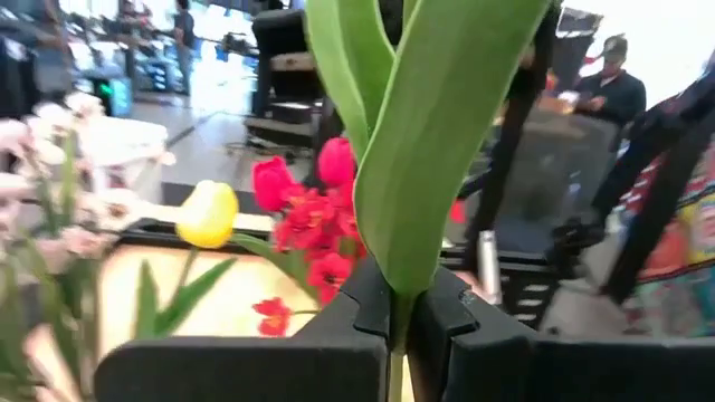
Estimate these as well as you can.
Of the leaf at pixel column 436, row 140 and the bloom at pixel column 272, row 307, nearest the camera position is the leaf.
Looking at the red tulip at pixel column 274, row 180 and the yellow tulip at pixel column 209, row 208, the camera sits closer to the yellow tulip.
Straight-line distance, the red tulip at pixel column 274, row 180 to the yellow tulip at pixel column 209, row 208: 8 cm.
